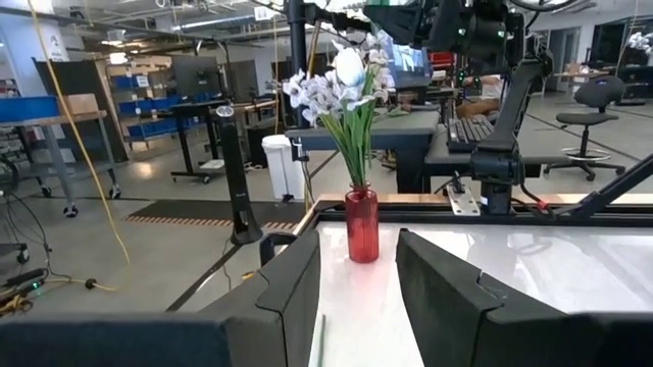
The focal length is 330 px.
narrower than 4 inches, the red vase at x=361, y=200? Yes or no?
yes
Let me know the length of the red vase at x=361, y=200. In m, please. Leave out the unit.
0.126
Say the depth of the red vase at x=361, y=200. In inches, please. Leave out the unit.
20.5
